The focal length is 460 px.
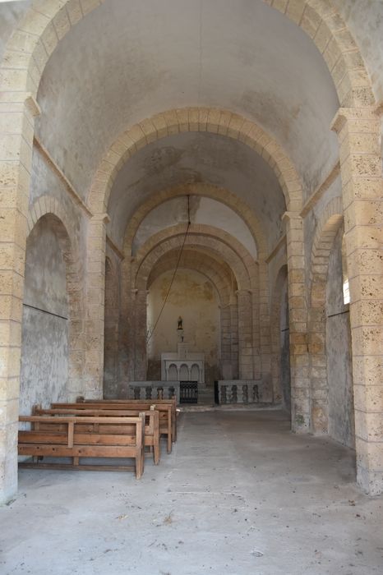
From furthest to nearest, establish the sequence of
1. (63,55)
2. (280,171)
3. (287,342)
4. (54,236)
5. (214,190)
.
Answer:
1. (214,190)
2. (287,342)
3. (280,171)
4. (54,236)
5. (63,55)

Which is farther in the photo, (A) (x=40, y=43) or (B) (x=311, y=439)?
(B) (x=311, y=439)

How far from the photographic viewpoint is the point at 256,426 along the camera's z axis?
32.7 feet

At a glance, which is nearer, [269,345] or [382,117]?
[382,117]

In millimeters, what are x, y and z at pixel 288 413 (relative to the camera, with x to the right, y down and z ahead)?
(2592, 3357, 12164)

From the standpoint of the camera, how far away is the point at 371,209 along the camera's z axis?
5625 mm

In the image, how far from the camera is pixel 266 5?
7.01m

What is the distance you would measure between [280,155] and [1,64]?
618cm

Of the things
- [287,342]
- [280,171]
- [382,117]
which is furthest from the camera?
[287,342]

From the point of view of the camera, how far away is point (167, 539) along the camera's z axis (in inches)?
151

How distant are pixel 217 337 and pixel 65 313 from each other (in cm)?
1490

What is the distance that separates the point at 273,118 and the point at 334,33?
11.7ft

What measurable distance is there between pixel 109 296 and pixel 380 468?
9.51m

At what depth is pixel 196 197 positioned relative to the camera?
16078 mm

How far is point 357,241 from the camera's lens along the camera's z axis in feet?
18.3

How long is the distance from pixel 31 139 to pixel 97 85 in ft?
9.84

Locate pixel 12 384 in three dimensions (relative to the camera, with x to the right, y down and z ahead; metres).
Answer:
(-2.01, 1.08, 5.13)

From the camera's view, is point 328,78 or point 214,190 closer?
point 328,78

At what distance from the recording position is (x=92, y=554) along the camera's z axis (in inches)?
140

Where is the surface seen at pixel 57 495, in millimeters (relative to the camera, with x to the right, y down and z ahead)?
(-1467, 2288, 5020)

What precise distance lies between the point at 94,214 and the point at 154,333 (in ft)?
46.1

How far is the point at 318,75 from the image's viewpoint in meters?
7.28

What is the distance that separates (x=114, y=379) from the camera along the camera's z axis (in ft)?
43.9
